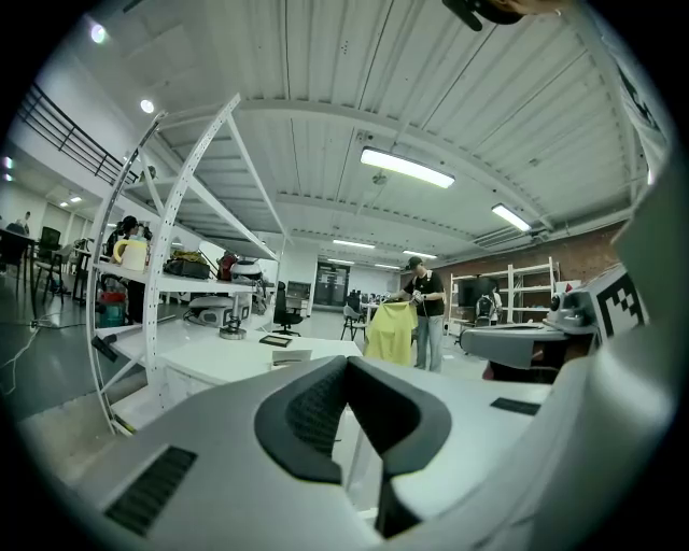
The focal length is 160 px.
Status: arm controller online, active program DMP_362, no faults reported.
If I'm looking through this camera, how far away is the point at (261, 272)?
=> 159 centimetres from the camera.
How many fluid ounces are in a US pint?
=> 16 fluid ounces
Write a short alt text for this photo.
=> A fisheye view of a bright workshop, seen from a gripper with dark jaws.
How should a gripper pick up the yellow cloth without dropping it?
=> Pinch a thick fold firmly.
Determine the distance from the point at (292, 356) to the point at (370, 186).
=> They're about 276 centimetres apart.
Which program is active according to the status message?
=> The active program is DMP_362.
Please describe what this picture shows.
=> A wide-angle view past a gripper's dark jaws shows a bright workshop with metal shelves, a white table, and a person in a cap standing by a yellow cloth.
